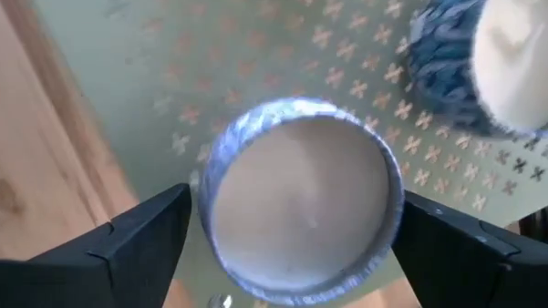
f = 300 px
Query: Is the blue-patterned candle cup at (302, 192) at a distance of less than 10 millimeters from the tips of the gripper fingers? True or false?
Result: False.
